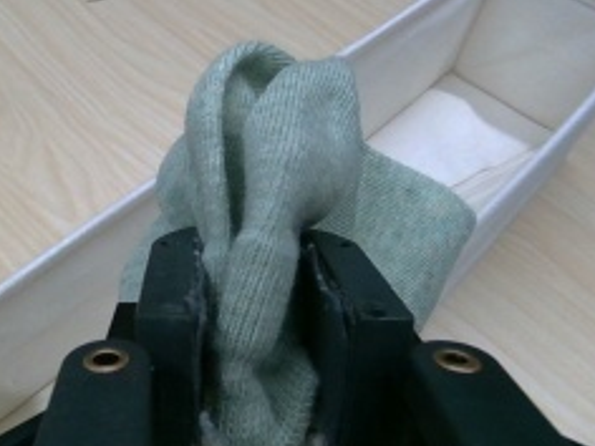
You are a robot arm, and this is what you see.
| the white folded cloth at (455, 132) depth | 397 millimeters. |
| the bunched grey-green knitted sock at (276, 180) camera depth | 93 millimeters. |
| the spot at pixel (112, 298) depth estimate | 251 millimeters. |
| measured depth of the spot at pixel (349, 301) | 82 millimeters. |
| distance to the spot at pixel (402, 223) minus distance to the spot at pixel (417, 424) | 61 millimeters. |
